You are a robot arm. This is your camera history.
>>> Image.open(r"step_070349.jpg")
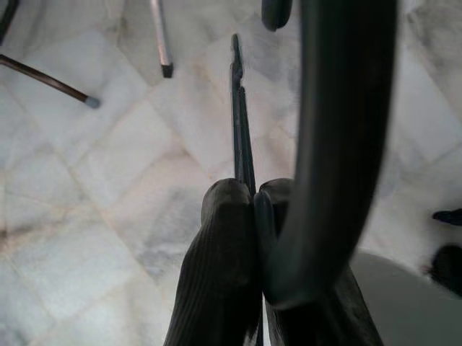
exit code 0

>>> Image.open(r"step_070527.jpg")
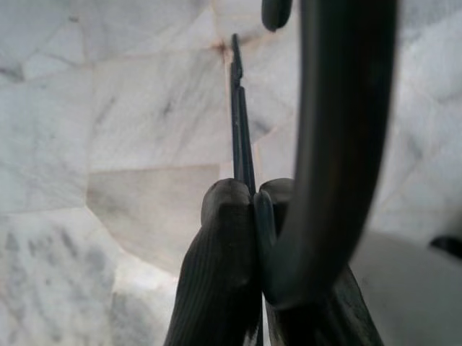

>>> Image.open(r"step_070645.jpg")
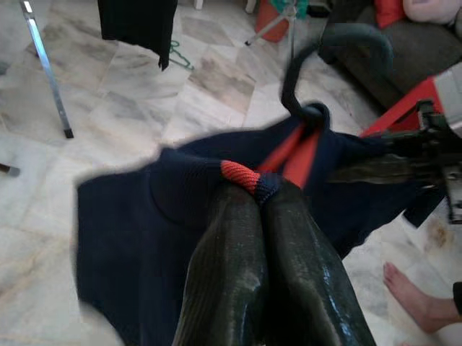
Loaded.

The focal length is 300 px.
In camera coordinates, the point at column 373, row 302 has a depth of 95.5 cm.
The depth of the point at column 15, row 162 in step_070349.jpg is 70.5 cm.
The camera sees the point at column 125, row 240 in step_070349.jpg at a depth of 64.9 cm.
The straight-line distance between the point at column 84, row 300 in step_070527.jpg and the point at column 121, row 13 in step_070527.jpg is 74.0 cm.
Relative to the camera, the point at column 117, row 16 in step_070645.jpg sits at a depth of 95.3 cm.
